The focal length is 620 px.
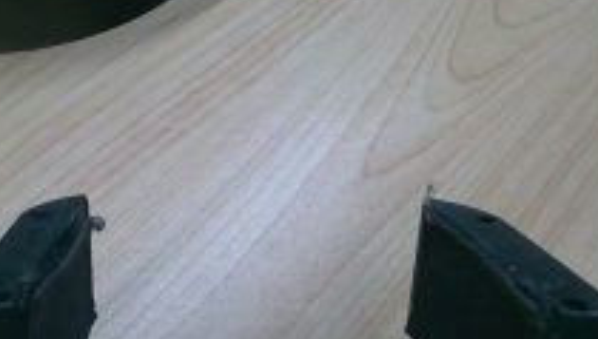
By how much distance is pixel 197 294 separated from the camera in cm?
14.0

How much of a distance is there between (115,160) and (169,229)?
0.028m

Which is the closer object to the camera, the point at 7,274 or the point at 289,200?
the point at 7,274

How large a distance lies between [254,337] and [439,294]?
5.4 centimetres

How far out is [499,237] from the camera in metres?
0.089

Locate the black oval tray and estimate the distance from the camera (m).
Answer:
(18, 1), 0.179 m

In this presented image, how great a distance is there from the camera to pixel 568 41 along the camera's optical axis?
0.668ft

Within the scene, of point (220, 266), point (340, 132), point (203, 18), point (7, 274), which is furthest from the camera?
point (203, 18)

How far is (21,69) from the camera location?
186 mm

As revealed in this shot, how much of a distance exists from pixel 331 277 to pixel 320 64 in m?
0.074

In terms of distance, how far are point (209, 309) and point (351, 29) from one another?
0.349 ft

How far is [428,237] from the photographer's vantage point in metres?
0.096

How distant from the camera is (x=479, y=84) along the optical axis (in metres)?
0.190

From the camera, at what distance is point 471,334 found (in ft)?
0.280

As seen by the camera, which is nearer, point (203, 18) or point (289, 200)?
point (289, 200)

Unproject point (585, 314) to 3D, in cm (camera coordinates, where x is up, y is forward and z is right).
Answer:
(-1.6, 7.1, 3.0)

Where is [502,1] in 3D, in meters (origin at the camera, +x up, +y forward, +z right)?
(0.053, 0.216, 0.064)

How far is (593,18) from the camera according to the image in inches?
8.31
